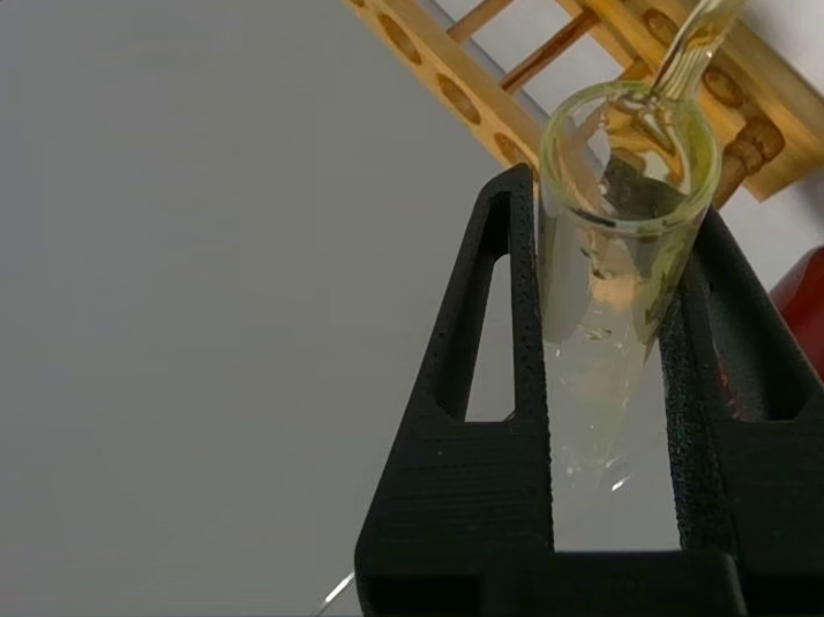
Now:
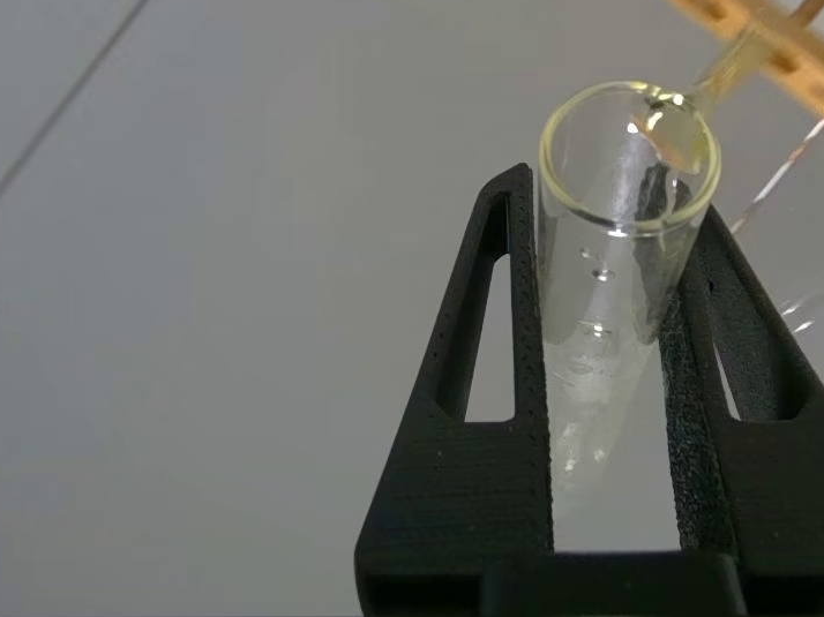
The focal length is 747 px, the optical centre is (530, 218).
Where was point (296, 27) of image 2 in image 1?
[100, 112]
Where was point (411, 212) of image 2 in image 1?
[194, 332]
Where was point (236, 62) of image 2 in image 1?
[19, 138]
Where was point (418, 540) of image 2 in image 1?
on the gripper
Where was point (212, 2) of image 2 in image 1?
[6, 69]
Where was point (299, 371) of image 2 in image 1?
[15, 509]
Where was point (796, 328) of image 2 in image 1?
[590, 499]
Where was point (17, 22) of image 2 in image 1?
out of view
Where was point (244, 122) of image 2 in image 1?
[13, 205]
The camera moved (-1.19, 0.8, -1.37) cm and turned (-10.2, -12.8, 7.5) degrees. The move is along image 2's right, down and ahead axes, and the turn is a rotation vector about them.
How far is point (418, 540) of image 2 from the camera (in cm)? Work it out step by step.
Same point in image 1: it moves with the camera, so can't triangulate
Depth ≈ 7.0 cm
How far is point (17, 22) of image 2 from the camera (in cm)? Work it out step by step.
Same point in image 1: out of view, so can't triangulate
Depth ≈ 50.8 cm
